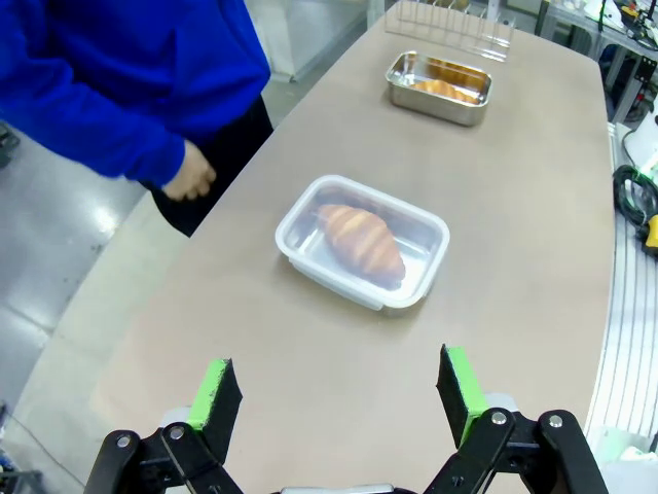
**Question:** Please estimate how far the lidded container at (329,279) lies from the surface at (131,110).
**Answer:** 38.0 cm

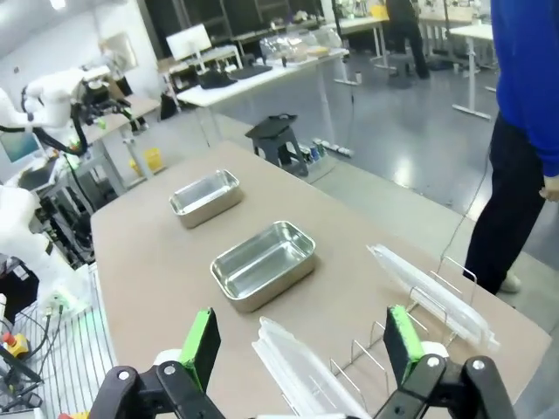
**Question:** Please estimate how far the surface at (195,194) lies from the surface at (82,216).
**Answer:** 202.1 cm

